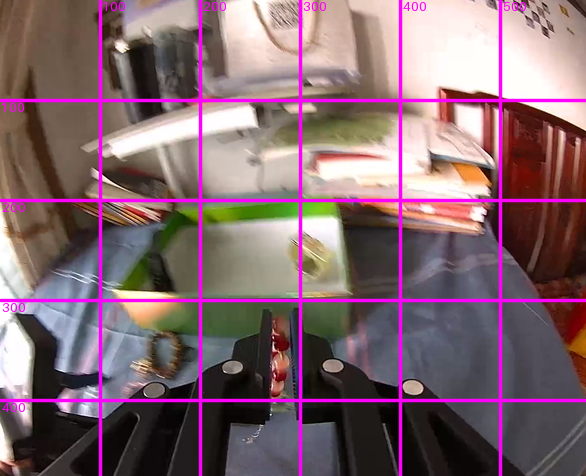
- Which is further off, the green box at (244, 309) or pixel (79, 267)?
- Pixel (79, 267).
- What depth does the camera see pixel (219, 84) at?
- Approx. 328 mm.
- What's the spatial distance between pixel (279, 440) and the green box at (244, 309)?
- Approx. 135 mm.
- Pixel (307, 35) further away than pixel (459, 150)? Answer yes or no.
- Yes.
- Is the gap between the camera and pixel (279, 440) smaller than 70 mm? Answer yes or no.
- No.
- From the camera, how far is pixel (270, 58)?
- Approx. 384 mm.
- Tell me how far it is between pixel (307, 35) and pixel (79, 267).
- Approx. 677 mm.
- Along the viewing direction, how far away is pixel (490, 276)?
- Approx. 298 mm.
